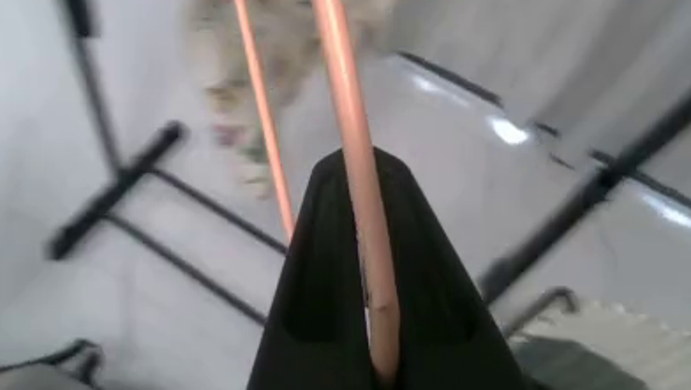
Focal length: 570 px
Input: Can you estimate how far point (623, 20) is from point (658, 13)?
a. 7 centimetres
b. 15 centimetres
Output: a.
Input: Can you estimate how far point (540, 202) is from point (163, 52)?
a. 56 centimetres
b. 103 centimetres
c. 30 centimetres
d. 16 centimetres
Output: b.
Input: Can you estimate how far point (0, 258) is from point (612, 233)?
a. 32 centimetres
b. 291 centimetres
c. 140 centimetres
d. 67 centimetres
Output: c.
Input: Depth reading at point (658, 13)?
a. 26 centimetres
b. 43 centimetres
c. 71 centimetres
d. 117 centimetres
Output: d.
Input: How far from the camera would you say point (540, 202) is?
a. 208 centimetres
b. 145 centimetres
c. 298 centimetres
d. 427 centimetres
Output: b.
